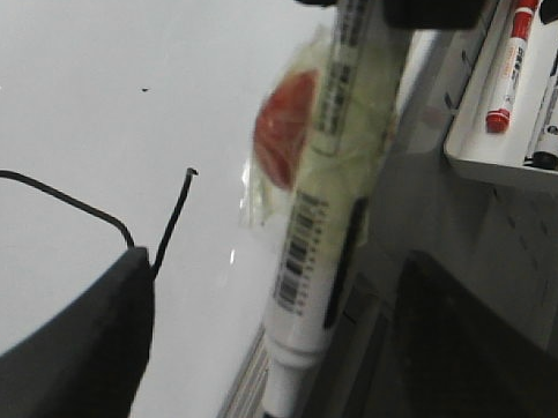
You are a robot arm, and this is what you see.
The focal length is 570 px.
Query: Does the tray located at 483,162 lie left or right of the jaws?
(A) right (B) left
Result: A
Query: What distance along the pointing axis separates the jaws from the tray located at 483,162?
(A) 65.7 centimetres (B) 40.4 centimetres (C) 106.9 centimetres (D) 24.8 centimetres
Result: D
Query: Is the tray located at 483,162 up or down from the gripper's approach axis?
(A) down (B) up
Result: A
